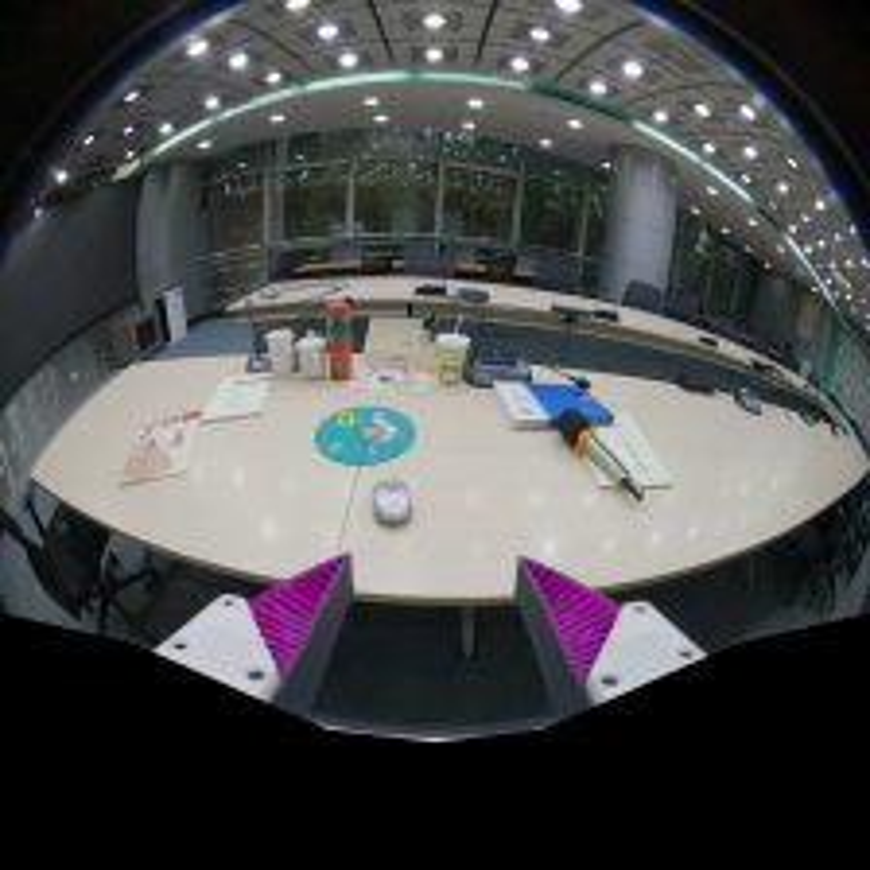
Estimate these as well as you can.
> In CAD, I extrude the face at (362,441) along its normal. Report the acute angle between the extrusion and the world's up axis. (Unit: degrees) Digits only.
1
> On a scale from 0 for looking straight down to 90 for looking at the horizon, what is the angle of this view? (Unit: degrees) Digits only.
55
